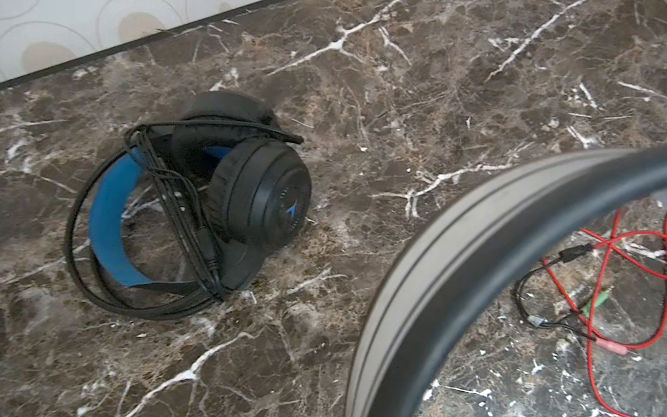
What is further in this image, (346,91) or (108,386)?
(346,91)

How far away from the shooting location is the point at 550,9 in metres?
0.538

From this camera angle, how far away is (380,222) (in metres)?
0.400

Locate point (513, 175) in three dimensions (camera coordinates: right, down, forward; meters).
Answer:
(0.039, -0.006, 0.078)

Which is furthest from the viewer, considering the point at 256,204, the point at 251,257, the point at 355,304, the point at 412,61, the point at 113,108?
the point at 412,61

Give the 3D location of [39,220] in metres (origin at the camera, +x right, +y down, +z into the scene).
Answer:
(-0.292, 0.012, 0.393)

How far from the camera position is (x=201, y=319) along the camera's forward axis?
357 mm

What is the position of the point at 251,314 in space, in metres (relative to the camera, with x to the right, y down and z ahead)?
(-0.077, 0.095, 0.359)

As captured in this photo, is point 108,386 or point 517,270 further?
point 108,386

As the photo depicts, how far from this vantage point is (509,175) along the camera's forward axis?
3.12 inches

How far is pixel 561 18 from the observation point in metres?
0.532

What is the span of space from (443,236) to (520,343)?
1.111ft

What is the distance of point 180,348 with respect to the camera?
1.135ft

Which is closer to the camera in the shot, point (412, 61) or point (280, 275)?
point (280, 275)

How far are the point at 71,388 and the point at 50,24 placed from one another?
379 mm

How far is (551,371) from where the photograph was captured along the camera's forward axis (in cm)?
34.2

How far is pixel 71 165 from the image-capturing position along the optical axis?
41.8cm

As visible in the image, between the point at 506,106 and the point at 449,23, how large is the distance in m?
0.141

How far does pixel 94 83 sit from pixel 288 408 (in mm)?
405

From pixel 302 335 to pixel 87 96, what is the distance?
14.02 inches

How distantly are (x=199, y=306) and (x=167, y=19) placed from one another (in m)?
0.374

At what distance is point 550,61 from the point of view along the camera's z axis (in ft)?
1.634

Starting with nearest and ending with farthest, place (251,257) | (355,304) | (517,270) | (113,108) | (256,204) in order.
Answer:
(517,270)
(256,204)
(251,257)
(355,304)
(113,108)
